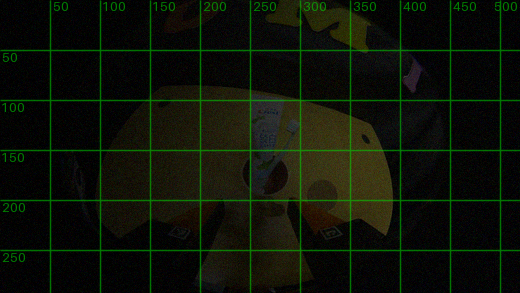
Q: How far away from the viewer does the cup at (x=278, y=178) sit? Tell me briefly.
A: Estimated at 22.0 cm.
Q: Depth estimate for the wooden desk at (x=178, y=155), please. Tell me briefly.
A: Around 27.1 cm.
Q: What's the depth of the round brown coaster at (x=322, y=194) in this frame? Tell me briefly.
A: Estimated at 26.4 cm.
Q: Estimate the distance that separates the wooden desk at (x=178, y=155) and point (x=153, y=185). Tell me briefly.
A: Roughly 11.1 cm.
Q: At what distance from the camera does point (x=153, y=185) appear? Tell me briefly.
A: 21.4 cm.
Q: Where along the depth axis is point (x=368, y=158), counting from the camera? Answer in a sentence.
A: It's about 35.4 cm away.
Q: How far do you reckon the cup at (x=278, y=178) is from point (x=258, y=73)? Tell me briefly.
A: approx 38.8 cm
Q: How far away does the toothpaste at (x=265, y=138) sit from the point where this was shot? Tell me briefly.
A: Roughly 14.9 cm.
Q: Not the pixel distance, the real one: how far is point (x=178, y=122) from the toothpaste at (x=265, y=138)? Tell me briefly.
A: Roughly 31.1 cm.
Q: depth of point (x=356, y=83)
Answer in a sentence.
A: Point (x=356, y=83) sits about 32.5 cm away.
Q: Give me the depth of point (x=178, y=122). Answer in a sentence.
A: It's about 32.3 cm away.
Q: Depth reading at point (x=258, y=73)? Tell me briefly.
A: 37.7 cm or so.
